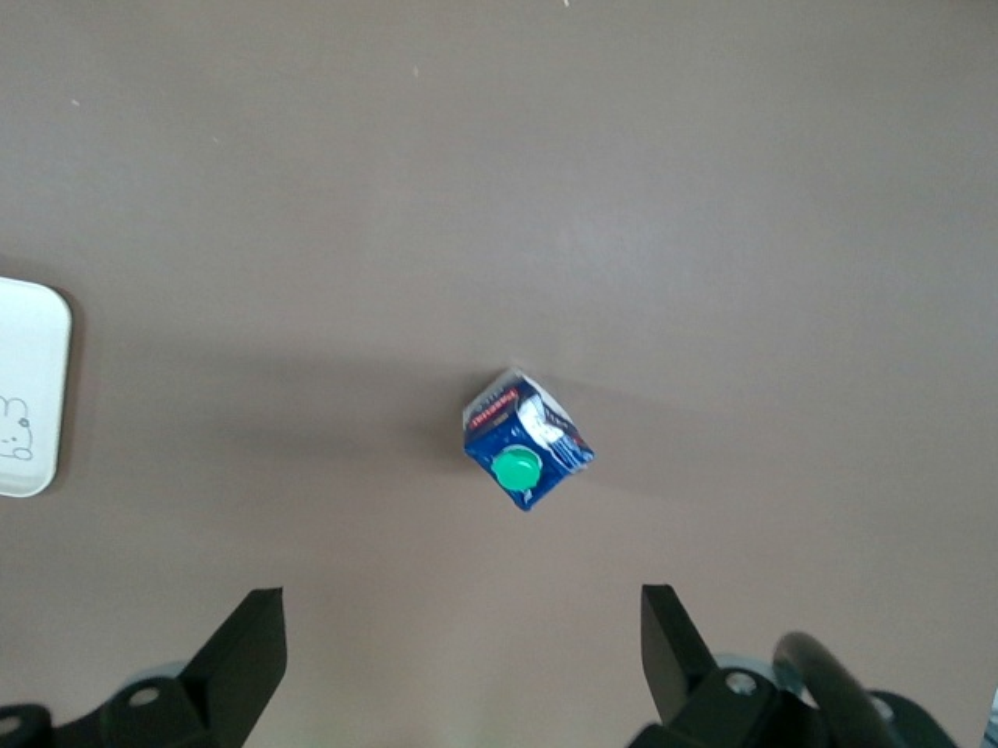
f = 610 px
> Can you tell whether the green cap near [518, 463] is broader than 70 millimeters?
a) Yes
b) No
b
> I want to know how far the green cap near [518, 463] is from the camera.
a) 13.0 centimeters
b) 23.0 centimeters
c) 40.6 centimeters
c
